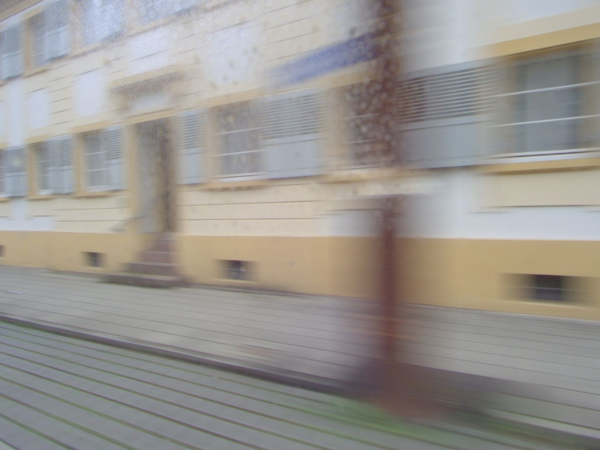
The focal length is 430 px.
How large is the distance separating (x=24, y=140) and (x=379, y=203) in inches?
466

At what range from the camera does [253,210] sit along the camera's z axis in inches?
294

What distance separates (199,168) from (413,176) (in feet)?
18.6

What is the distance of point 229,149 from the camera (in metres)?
8.48

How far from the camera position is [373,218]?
305 cm

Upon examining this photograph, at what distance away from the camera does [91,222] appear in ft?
31.9

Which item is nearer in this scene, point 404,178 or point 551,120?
point 404,178

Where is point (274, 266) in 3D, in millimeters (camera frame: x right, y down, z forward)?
(-441, 678, 7251)

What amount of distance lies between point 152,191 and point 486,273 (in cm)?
705

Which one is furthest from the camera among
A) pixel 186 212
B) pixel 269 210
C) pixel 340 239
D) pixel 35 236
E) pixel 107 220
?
pixel 35 236

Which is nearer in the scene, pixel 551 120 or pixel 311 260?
pixel 551 120

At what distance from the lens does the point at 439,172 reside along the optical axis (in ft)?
20.0

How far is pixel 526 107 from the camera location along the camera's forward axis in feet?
20.5

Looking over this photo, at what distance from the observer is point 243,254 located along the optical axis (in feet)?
24.8

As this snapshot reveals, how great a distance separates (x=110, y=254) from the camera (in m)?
9.34

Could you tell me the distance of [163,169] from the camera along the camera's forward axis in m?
9.64

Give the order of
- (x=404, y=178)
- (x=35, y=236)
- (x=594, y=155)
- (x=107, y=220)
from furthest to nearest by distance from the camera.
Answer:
(x=35, y=236)
(x=107, y=220)
(x=594, y=155)
(x=404, y=178)

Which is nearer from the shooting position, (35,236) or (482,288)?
(482,288)

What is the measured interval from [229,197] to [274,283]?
174cm

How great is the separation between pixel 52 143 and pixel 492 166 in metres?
9.85

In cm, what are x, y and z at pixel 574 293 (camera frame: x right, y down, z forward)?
(338, 82, 547)

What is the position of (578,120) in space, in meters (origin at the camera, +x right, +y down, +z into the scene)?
(3.43, -1.24, 5.48)

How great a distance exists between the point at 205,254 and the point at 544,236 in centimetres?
548
